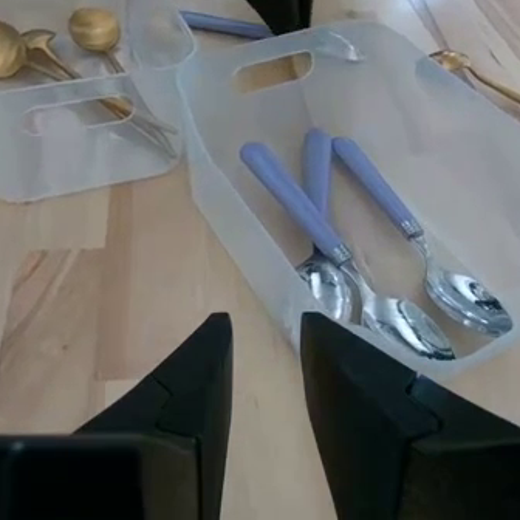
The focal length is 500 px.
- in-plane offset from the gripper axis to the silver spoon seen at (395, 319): 0.074 meters to the right, 0.069 meters down
